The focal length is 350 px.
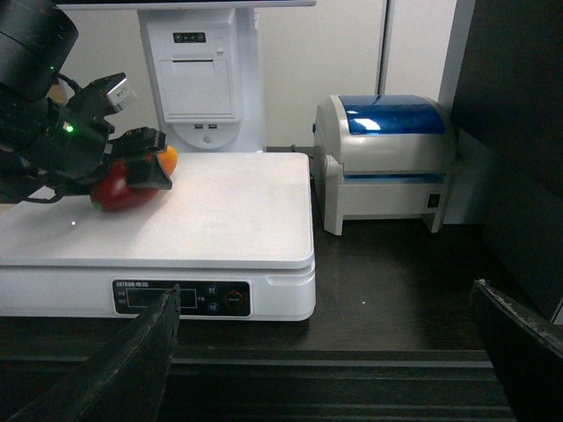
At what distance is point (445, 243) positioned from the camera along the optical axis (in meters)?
0.501

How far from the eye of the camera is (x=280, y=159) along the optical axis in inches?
21.40

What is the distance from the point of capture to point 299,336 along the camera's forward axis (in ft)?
1.192

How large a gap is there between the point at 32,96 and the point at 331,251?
1.194ft

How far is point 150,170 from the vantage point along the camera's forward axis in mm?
370

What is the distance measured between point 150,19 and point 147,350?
0.563 metres

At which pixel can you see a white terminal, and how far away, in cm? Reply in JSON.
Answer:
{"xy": [203, 79], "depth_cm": 55.1}

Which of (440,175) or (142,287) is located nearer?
(142,287)

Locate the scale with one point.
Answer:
[230, 221]

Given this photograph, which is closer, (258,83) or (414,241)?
(414,241)

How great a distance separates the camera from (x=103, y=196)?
14.59 inches

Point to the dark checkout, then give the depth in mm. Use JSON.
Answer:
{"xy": [387, 291], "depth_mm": 420}

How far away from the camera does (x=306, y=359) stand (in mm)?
353

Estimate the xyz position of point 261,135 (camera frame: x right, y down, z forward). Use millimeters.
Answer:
(-46, -151, 642)

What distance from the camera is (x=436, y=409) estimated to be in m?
0.380

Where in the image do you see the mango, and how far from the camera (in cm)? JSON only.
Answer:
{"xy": [119, 188], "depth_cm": 37.3}

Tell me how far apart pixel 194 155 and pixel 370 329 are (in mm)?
374

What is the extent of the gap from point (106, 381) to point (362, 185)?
0.437m

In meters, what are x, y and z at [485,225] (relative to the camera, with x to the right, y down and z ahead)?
(0.281, 0.008, 0.504)

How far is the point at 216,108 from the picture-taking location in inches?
22.65

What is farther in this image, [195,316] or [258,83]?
[258,83]
